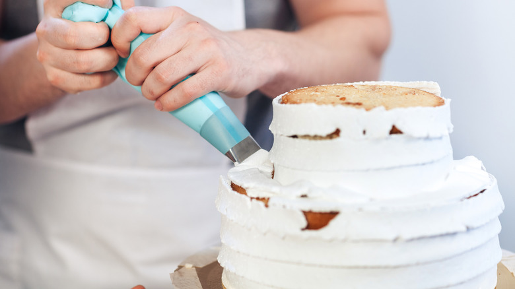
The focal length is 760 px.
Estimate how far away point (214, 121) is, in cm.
78.8
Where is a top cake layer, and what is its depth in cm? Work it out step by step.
Pixel: (368, 113)
Edge pixels: (274, 112), (449, 108)
Apparent size = sqrt((449 - 274)^2 + (112 - 108)^2) = 175 px
Actual size: about 16.0 cm
Depth = focal length * actual size / apparent size = 760 * 16.0 / 175 = 69.5 cm
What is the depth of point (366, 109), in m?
0.68
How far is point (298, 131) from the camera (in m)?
0.70
